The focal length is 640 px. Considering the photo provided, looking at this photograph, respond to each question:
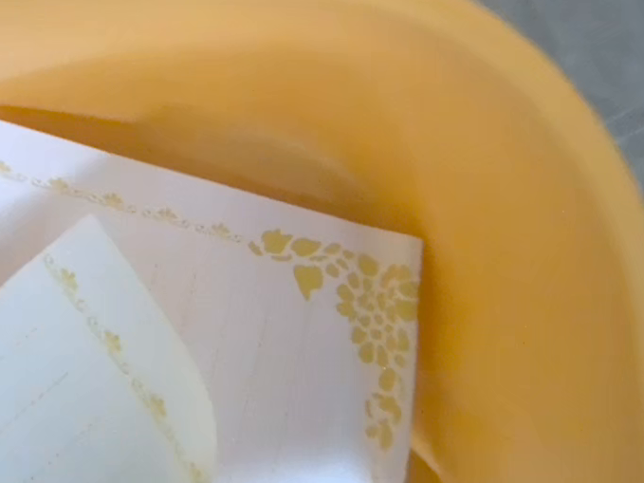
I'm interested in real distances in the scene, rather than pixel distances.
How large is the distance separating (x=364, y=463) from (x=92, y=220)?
2.82 inches

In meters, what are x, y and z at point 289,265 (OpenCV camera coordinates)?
(-0.008, 0.004, 0.137)

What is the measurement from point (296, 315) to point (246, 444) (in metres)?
0.026

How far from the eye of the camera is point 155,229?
0.423 ft

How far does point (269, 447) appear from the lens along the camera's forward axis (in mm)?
135

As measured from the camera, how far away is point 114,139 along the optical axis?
0.136m

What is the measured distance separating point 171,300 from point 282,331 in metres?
0.024

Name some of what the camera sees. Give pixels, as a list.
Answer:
- curled white sheet (3, 482)

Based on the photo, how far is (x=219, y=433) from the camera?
131 mm

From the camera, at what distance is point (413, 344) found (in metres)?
0.144

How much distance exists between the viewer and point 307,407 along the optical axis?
13.7 cm

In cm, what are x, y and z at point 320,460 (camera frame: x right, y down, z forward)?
(-0.2, 4.1, 13.8)

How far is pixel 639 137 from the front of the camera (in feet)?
0.572

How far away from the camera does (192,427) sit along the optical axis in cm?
12.6
